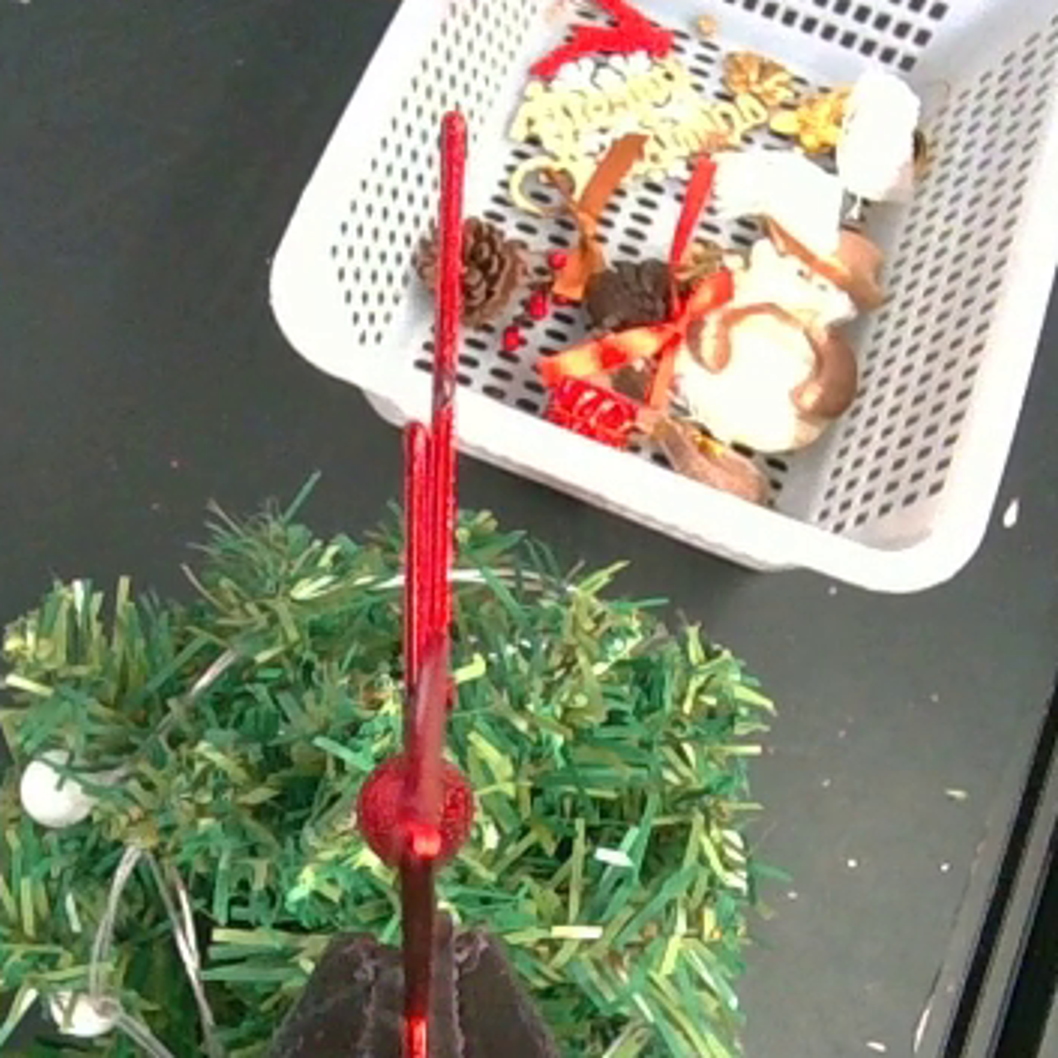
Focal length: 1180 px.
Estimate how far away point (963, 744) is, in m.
0.489
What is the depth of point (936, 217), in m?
0.523
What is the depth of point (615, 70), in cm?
57.2
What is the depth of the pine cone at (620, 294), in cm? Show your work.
Real size ~ 3.7 cm
Endpoints: (584, 301), (670, 287)
Apparent size = sqrt((670 - 584)**2 + (301 - 287)**2) = 87 px
Depth = focal length * real size / apparent size = 1180 * 3.7 / 87 = 50.2 cm
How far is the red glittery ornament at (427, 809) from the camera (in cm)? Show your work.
Real size ~ 1.0 cm
Endpoints: (358, 809), (472, 809)
Apparent size = 472 - 358 = 114 px
Depth = focal length * real size / apparent size = 1180 * 1.0 / 114 = 10.4 cm
